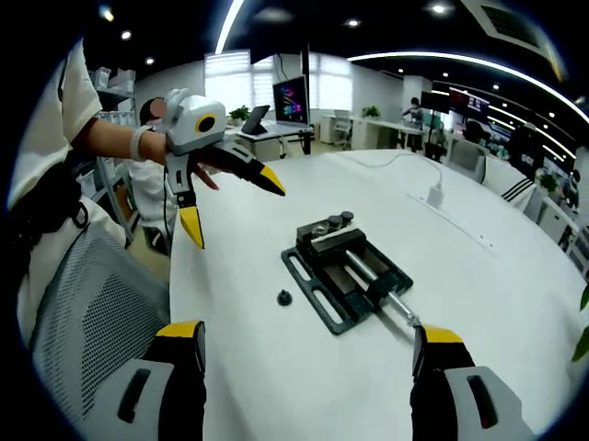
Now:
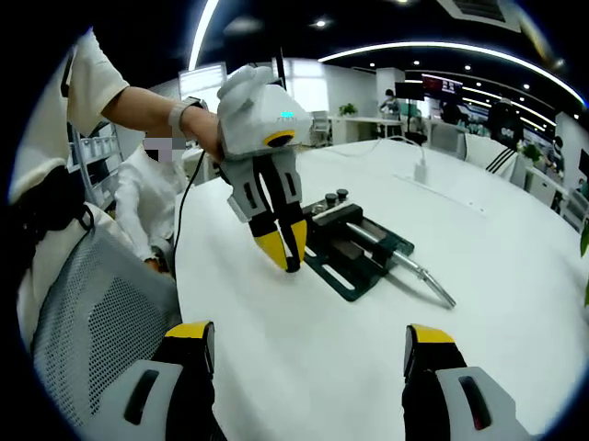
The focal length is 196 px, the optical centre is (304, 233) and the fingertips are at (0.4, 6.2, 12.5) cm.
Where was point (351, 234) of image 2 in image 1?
[348, 263]
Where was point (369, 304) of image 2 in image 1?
[355, 340]
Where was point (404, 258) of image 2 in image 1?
[398, 302]
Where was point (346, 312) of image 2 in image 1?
[331, 344]
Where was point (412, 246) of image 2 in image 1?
[411, 282]
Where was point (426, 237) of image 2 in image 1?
[428, 269]
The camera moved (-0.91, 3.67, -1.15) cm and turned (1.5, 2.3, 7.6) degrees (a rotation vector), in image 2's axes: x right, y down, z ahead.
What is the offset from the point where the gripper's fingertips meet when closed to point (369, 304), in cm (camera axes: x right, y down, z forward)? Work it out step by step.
Match in image 1: (355, 340)
Lens distortion: too large to triangulate
Depth ≈ 19.6 cm
Right of the camera ≈ 7.1 cm
Down from the camera ≈ 7.8 cm
Offset = (right, down, depth) - fingertips = (7.1, 7.8, 19.6) - (0.4, 6.2, 12.5) = (6.7, 1.6, 7.1) cm
Would the fingertips close on that exact spot? no
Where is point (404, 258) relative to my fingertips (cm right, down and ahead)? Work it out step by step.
Match in image 1: (398, 302)
Lens distortion: too large to triangulate
Depth ≈ 19.5 cm
Right of the camera ≈ 11.0 cm
Down from the camera ≈ 2.8 cm
Offset = (right, down, depth) - fingertips = (11.0, 2.8, 19.5) - (0.4, 6.2, 12.5) = (10.6, -3.4, 7.0) cm
Would the fingertips close on that exact spot? no
